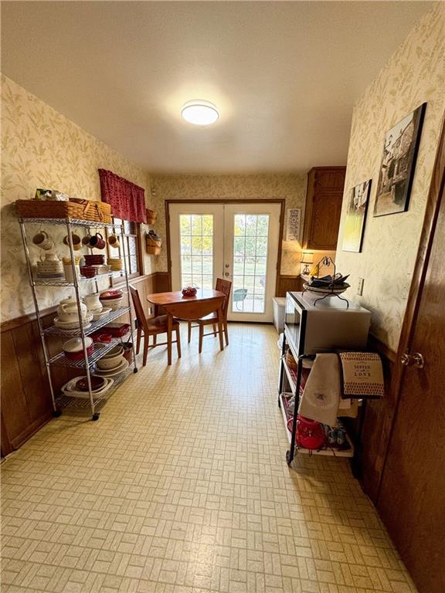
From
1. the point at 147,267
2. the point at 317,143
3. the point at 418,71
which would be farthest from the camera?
the point at 147,267

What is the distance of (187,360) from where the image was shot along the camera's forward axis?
2926 millimetres

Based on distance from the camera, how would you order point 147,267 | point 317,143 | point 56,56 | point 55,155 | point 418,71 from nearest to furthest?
1. point 418,71
2. point 56,56
3. point 55,155
4. point 317,143
5. point 147,267

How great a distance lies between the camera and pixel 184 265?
13.7ft

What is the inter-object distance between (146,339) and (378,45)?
2.90 meters

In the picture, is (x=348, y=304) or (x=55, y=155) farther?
(x=55, y=155)

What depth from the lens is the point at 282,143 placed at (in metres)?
2.54

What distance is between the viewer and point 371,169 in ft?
4.98

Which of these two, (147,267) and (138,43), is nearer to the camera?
(138,43)

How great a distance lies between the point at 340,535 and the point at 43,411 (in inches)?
86.2

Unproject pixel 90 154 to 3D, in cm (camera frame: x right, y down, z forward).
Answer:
(-135, -146, 241)

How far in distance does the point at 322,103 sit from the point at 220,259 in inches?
99.4

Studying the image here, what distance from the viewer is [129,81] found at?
1553 millimetres

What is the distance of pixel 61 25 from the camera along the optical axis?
1152 millimetres

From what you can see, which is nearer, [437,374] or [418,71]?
[437,374]

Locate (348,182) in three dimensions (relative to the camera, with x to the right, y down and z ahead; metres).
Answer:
(1.00, -0.91, 1.87)

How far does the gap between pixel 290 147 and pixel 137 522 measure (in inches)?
135

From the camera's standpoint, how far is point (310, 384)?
1283 millimetres

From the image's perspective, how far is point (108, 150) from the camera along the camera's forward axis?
2.71 metres

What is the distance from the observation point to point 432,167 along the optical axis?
1.01 metres

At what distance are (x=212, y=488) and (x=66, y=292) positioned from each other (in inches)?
77.0

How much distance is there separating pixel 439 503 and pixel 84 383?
243cm

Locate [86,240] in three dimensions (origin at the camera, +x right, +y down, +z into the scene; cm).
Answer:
(-127, -52, 217)
